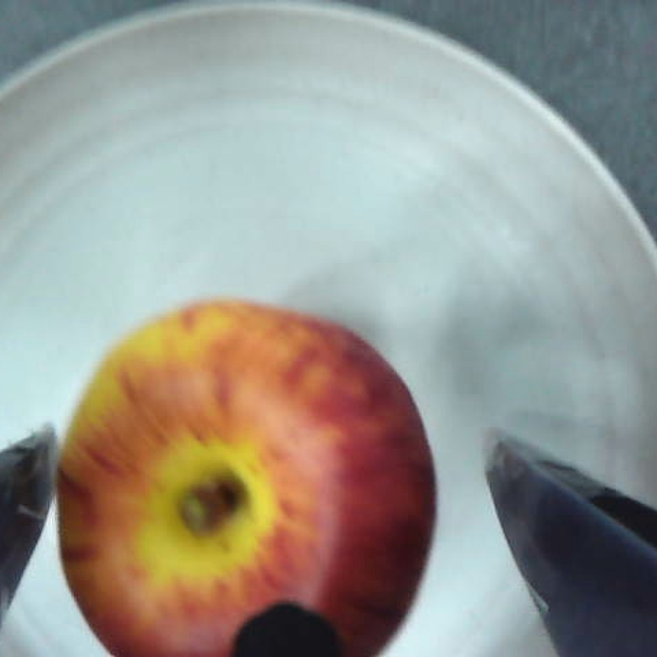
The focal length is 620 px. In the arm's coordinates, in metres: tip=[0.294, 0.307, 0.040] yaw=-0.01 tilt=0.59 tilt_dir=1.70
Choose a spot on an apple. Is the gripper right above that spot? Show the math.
Apple: pixel (245, 474)
Spot straight below the gripper: (275, 445)
Offset right in the image: about -0.001 m
Offset up in the image: about -0.006 m
Image right, in the arm's axes = (cos(yaw), sin(yaw)) = (cos(-0.01), sin(-0.01)) = (1.000, -0.010)
Image up, in the arm's axes = (-sin(yaw), cos(yaw)) = (0.010, 1.000)
Move = offset right * image right + offset up * image up = -0.001 * (1.000, -0.010) + (-0.006) * (0.010, 1.000) = (-0.001, -0.006) m
Goal = tip + move = (0.294, 0.307) + (-0.001, -0.006) = (0.293, 0.301) m
Length of the move = sqrt((-0.001)^2 + (-0.006)^2) = 0.006 m
Lined up (within 0.02 m)? 0.006 < 0.02, so yes
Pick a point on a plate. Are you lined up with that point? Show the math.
Plate: pixel (307, 178)
Spot straight below the gripper: (275, 445)
Offset right in the image: about 0.006 m
Offset up in the image: about 0.073 m
Image right, in the arm's axes = (cos(yaw), sin(yaw)) = (cos(-0.01), sin(-0.01)) = (1.000, -0.010)
Image up, in the arm's axes = (-sin(yaw), cos(yaw)) = (0.010, 1.000)
Move = offset right * image right + offset up * image up = 0.006 * (1.000, -0.010) + 0.073 * (0.010, 1.000) = (0.007, 0.073) m
Goal = tip + move = (0.294, 0.307) + (0.007, 0.073) = (0.301, 0.380) m
Length of the move = sqrt(0.007^2 + 0.073^2) = 0.073 m
Lined up (within 0.02 m)? 0.073 >= 0.02, so no
